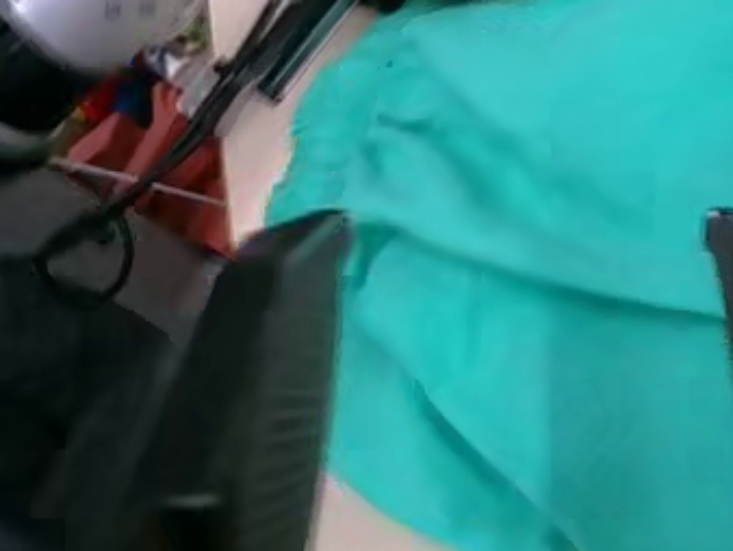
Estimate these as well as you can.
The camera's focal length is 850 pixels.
Looking through the camera, the surface at [293, 174] is about 31 cm away.
The surface at [389, 341] has a depth from the camera of 22 cm.
The surface at [549, 456] lies at roughly 17 cm from the camera.
